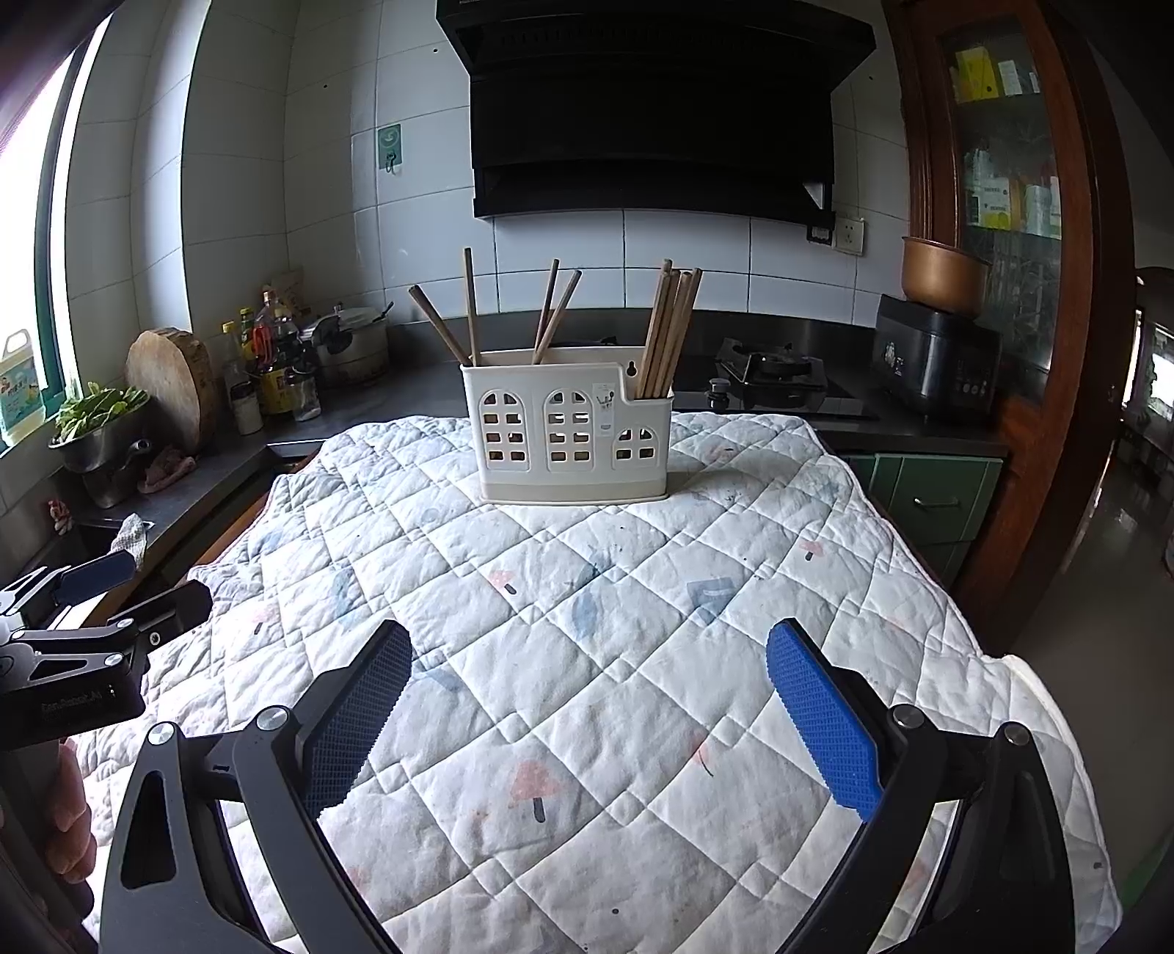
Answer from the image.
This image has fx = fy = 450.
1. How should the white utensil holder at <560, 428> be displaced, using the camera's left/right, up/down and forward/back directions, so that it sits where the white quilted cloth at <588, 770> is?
Right: 2.5cm, down: 21.2cm, back: 19.9cm
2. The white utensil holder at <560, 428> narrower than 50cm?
Yes
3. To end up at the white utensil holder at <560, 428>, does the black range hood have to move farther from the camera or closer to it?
Closer
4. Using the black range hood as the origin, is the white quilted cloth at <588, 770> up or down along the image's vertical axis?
Down
